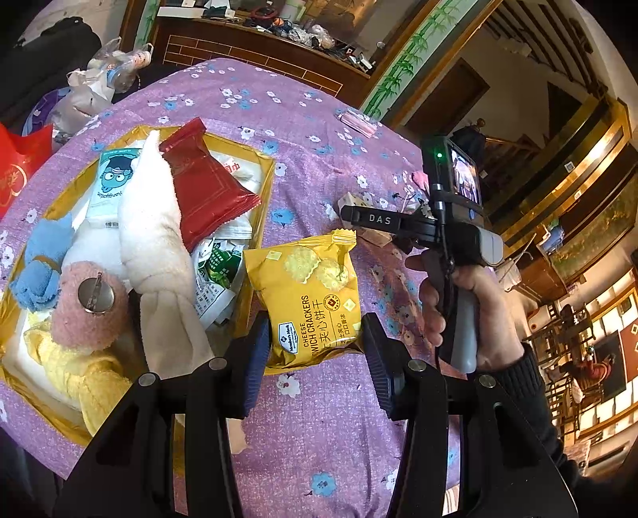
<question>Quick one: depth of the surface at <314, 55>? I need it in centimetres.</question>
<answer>84.0 cm</answer>
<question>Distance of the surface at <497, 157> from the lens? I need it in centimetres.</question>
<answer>243.4 cm</answer>
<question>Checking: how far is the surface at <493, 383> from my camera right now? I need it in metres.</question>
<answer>0.057 m</answer>
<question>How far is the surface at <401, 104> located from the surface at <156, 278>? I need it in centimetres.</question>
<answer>142.6 cm</answer>
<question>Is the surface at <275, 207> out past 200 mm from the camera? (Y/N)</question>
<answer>Y</answer>
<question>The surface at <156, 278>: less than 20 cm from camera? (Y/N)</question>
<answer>Y</answer>
